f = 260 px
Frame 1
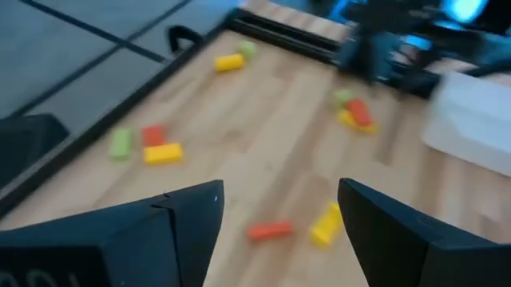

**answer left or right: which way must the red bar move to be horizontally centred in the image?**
left

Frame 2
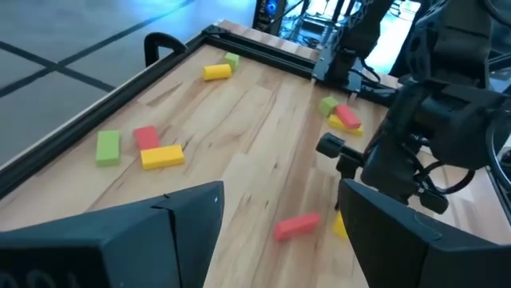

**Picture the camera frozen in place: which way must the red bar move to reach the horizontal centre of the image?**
right

